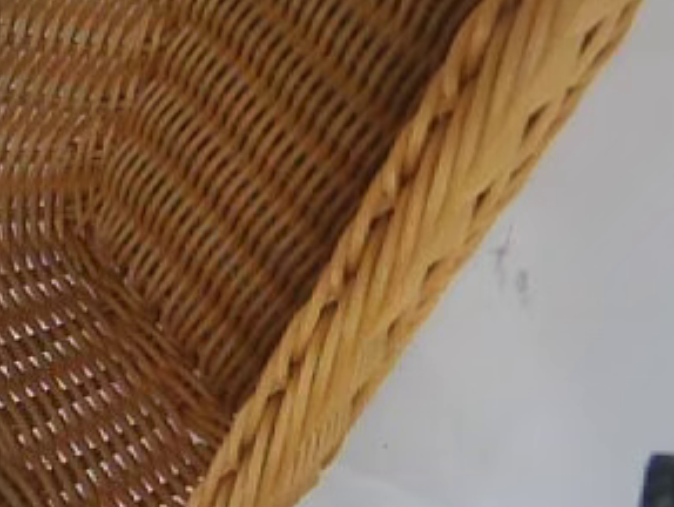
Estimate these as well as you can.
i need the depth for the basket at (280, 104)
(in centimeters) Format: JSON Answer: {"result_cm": 34.5}
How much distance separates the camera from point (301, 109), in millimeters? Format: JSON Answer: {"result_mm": 340}
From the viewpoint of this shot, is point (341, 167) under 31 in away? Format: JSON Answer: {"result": true}
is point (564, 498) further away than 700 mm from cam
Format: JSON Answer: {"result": false}
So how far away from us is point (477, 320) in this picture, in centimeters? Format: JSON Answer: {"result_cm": 30.9}
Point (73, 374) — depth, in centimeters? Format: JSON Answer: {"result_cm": 36.2}
